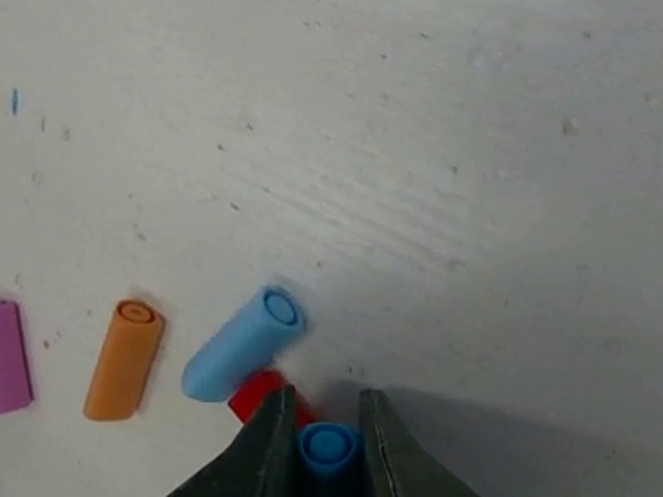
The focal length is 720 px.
Q: For this image, determine the depth of the blue pen cap at <328, 483>.
a. 23.5 centimeters b. 12.1 centimeters c. 45.7 centimeters d. 88.9 centimeters
A: b
Q: Judging by depth only, is the spot at pixel <332, 53> nearer to the viewer than the spot at pixel <155, 328>?
a. Yes b. No
A: a
Q: What's the camera's distance to the spot at pixel <492, 215>?
a. 27.1 centimeters b. 13.1 centimeters
A: b
Q: In three-dimensional space, how far apart are the blue pen cap at <328, 483> and the spot at pixel <516, 241>?
a. 3.1 centimeters b. 1.7 centimeters c. 5.4 centimeters d. 1.0 centimeters
A: c
Q: depth from camera for the spot at pixel <279, 13>
a. 6.5 centimeters b. 14.3 centimeters c. 9.6 centimeters
A: b
